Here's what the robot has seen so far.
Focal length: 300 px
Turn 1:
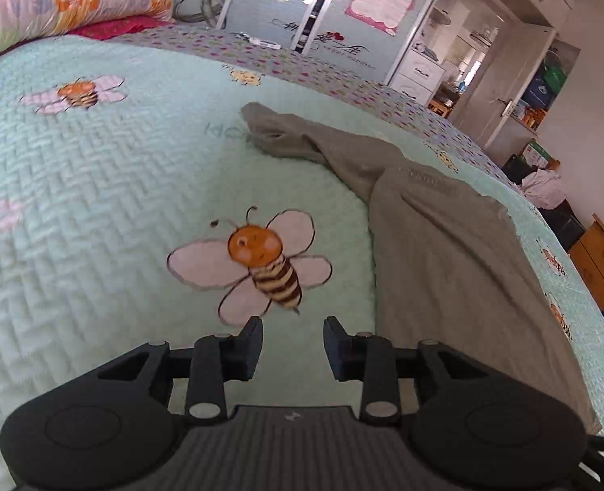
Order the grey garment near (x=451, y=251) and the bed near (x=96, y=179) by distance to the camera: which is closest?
bed
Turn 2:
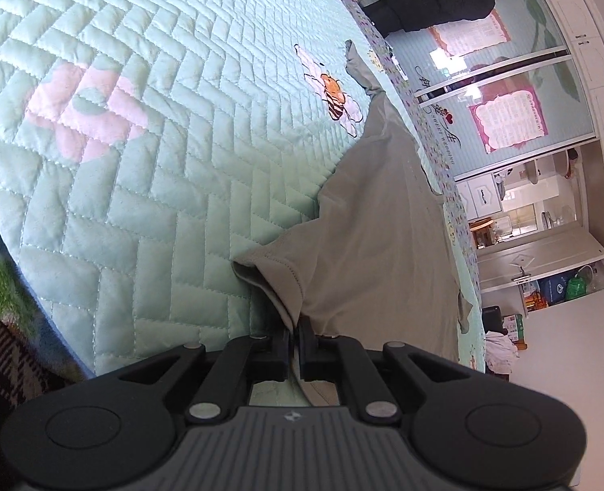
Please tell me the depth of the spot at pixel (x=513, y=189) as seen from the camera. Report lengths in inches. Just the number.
98.6
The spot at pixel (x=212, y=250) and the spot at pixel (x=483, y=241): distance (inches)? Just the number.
167.0
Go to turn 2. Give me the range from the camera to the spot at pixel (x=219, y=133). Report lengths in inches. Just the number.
6.1
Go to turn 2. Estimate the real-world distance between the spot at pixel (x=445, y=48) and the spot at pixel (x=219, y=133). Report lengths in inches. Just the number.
98.5
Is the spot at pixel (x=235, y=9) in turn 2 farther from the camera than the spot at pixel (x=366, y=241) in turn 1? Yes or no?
No
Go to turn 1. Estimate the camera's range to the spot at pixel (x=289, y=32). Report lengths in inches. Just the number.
70.7
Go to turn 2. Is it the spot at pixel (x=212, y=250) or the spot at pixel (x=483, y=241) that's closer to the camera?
spot at pixel (x=212, y=250)
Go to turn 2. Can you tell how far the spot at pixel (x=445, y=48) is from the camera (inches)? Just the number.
70.2
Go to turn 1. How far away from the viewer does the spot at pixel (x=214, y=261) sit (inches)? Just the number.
8.7
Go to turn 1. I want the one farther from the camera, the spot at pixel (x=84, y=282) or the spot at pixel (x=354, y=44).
spot at pixel (x=354, y=44)
